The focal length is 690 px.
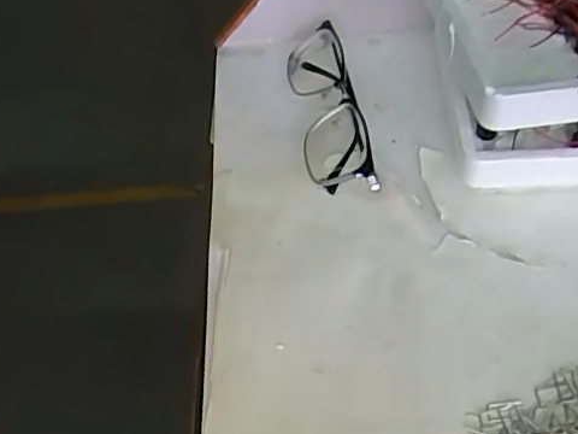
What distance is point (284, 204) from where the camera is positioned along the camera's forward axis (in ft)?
1.306

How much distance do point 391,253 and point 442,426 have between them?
0.100 meters

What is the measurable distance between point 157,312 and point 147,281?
3.35 inches

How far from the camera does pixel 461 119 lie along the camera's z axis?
40.5 centimetres

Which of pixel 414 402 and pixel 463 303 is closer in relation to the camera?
pixel 414 402

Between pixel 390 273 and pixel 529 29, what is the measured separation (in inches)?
6.33

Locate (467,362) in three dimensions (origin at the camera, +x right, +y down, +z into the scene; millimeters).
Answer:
(84, 68, 324)

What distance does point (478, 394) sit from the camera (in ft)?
1.025

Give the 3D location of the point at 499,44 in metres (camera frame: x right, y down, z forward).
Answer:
(0.124, -0.102, 0.402)

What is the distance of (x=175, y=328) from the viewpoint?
1334 millimetres

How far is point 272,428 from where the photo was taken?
31.3cm

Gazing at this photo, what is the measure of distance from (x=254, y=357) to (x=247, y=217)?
0.089 m

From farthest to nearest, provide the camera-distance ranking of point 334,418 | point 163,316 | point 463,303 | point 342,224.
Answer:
1. point 163,316
2. point 342,224
3. point 463,303
4. point 334,418

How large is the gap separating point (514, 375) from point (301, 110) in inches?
8.73

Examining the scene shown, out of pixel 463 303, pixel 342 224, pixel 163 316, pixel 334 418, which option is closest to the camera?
pixel 334 418

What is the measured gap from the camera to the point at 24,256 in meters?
1.466

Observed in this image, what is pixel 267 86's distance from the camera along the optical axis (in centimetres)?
47.3

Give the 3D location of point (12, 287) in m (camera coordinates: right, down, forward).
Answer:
(-0.556, 0.142, 1.402)

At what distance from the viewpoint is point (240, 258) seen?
37.6 centimetres

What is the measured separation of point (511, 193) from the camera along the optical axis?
39.0 cm

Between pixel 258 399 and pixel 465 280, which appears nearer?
pixel 258 399

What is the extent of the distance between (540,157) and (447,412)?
0.156m

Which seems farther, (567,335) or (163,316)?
(163,316)
